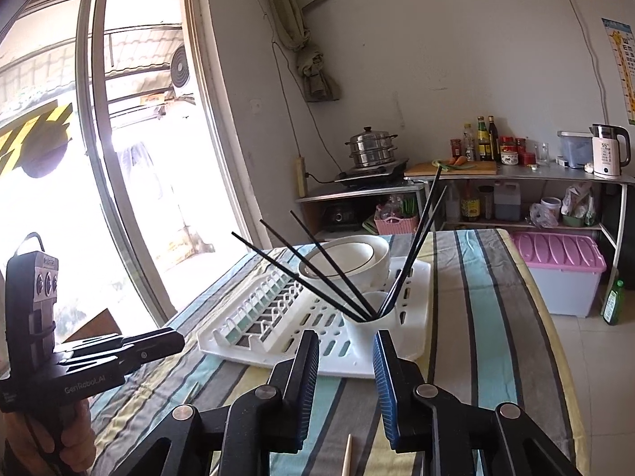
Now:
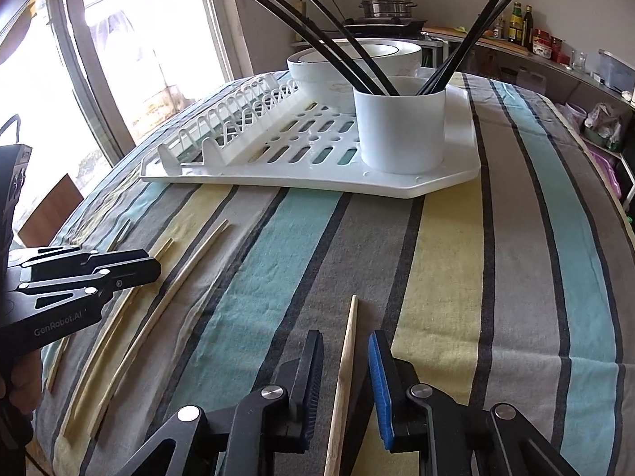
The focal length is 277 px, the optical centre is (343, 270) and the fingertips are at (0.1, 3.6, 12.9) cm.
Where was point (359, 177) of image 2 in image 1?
[351, 367]
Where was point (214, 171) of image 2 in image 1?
[259, 357]
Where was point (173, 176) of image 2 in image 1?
[228, 356]
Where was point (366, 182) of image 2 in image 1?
[354, 371]
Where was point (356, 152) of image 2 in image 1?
[350, 344]
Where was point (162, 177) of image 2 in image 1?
[218, 355]
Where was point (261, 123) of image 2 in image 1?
[286, 318]
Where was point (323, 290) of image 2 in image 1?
[333, 433]
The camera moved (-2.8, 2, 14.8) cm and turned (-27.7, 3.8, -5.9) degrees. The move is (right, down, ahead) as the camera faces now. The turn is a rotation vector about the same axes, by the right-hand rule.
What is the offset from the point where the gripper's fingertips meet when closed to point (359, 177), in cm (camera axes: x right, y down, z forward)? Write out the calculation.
In image 1: (351, 367)
Lens distortion: too large to triangulate
Depth ≈ 18.9 cm
Right of the camera ≈ 1.1 cm
Down from the camera ≈ -6.6 cm
From the fingertips = (right, down, depth) - fingertips = (1.1, -6.6, 18.9) - (0.1, 3.6, 12.9) = (1.0, -10.2, 6.0) cm
Between the fingers? no
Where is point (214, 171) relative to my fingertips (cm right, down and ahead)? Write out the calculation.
In image 1: (259, 357)
Lens distortion: too large to triangulate
Depth ≈ 22.9 cm
Right of the camera ≈ -12.1 cm
Down from the camera ≈ -9.3 cm
From the fingertips = (right, down, depth) - fingertips = (-12.1, -9.3, 22.9) - (0.1, 3.6, 12.9) = (-12.2, -12.9, 10.0) cm
Between the fingers? no
